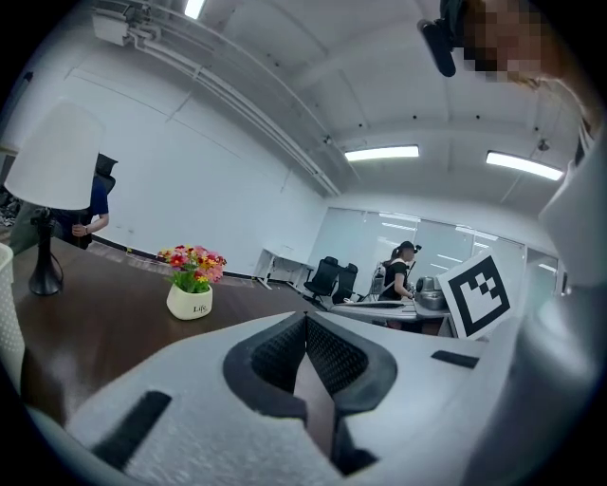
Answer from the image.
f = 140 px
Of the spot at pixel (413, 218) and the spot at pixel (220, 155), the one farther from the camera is the spot at pixel (413, 218).
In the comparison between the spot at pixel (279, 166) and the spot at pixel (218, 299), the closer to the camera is the spot at pixel (218, 299).
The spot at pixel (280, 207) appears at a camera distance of three hundred four centimetres.
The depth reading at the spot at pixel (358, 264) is two hundred seventy-seven centimetres.
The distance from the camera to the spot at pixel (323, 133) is two hundred sixty-five centimetres.
